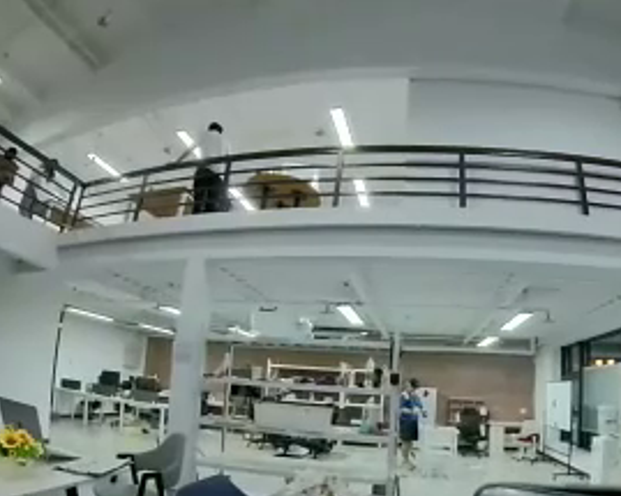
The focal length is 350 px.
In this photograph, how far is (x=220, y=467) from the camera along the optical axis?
3.20 metres

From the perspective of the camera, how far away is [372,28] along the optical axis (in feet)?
14.09

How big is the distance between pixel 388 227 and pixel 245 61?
10.739ft

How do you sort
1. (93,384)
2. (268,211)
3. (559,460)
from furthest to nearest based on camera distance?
(93,384) > (559,460) > (268,211)

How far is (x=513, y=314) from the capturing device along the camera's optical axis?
464.8 centimetres

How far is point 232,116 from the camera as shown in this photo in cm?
618.1

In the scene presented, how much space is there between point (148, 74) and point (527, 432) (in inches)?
350.71

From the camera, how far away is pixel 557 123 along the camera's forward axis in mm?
3584

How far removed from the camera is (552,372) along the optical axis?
519.2 cm

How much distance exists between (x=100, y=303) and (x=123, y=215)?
2.39 meters

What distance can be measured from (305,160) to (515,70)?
9.238 ft

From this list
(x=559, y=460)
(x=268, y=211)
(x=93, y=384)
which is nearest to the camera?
(x=268, y=211)

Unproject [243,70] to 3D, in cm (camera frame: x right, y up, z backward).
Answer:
(-94.0, 241.2, -478.1)

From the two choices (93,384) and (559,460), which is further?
(93,384)

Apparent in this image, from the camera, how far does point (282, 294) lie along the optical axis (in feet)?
18.64

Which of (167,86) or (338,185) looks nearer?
(338,185)

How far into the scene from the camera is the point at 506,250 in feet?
9.35

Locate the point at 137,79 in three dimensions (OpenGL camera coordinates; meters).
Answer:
(-2.678, 2.652, -5.298)

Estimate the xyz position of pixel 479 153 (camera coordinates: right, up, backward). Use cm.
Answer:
(174.3, 108.6, -351.9)

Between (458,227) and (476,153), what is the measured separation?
111.0 cm

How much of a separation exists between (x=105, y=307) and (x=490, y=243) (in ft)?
21.52

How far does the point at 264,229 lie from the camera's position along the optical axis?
354.9 cm

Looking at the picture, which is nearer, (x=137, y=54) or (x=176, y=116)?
(x=137, y=54)
